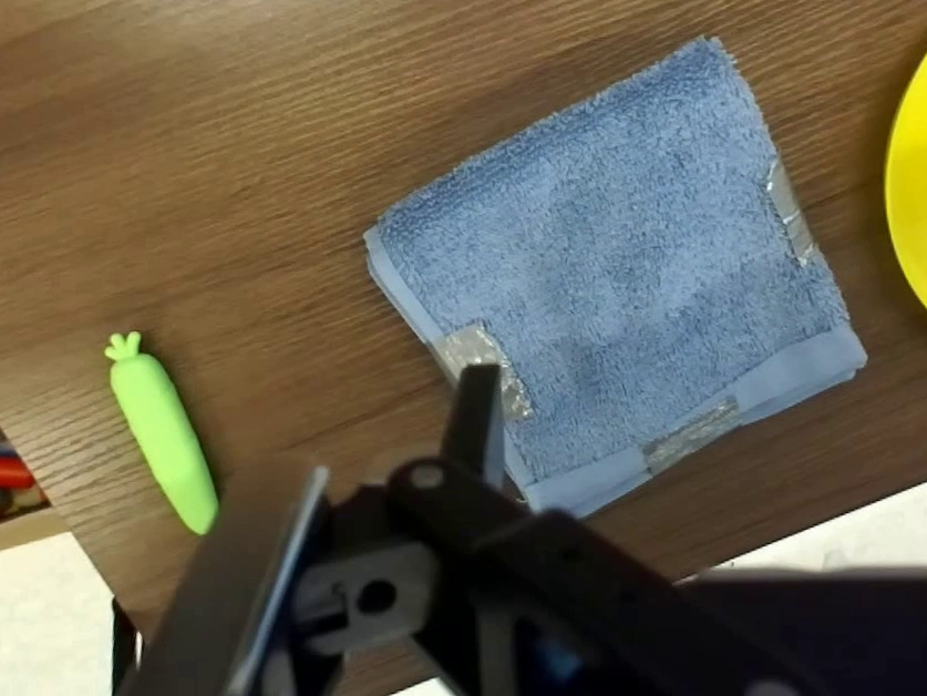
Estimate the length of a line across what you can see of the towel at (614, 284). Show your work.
Real size ≈ 16.4 cm
Edge pixels: (531, 125), (700, 449)
Size in pixels = √((700 − 531)² + (449 − 125)²) = 365 px
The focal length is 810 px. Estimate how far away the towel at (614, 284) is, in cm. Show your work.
Distance from the camera = focal length × real size ÷ size in pixels = 810 × 16.4 ÷ 365 = 36.4 cm
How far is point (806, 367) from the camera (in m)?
0.357
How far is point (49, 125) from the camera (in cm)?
32.0
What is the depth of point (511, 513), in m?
0.104
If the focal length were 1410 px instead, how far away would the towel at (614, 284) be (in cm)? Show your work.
Distance from the camera = focal length × real size ÷ size in pixels = 1410 × 16.4 ÷ 365 = 63.4 cm
